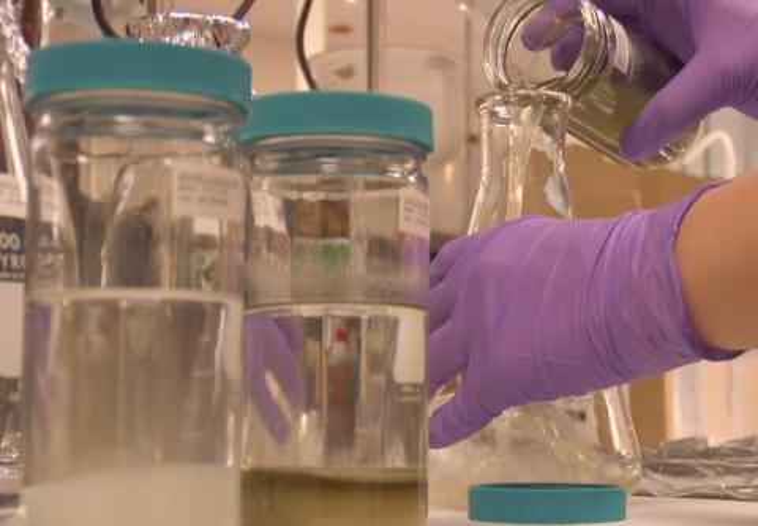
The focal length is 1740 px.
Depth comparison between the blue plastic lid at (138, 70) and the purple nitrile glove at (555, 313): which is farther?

the purple nitrile glove

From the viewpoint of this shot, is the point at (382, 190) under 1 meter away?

yes

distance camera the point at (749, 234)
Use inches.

29 inches

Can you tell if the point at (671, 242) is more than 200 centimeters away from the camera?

no

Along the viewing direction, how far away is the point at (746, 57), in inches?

37 inches

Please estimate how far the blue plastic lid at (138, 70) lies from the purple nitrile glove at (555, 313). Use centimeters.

32 centimeters

